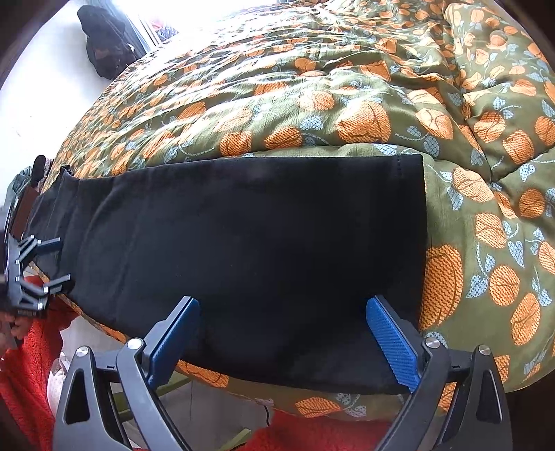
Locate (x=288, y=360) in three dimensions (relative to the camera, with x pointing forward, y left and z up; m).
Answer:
(0.098, -0.004, -0.063)

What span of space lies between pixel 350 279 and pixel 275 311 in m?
0.04

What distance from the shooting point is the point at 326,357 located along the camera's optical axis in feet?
0.31

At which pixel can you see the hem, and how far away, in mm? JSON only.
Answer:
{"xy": [421, 208], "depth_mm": 102}

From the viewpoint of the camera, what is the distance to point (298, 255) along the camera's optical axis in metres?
0.12

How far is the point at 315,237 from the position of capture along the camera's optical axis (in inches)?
4.52

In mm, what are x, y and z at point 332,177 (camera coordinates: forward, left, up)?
(121, -31, 37)

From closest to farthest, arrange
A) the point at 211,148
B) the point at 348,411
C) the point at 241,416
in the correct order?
the point at 348,411 → the point at 211,148 → the point at 241,416

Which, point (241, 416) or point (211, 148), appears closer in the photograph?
point (211, 148)

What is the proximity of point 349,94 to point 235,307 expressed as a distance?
0.717 ft

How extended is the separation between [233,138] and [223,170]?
0.05m

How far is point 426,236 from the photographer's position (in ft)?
0.33

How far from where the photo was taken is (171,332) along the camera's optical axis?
0.248 feet

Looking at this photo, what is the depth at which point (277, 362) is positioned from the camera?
9.9cm

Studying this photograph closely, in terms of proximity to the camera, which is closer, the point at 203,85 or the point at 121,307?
the point at 121,307

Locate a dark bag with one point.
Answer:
(104, 44)

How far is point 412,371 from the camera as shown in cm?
5.4

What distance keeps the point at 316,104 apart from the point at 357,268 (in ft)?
0.51

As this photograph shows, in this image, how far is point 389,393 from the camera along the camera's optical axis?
80 millimetres
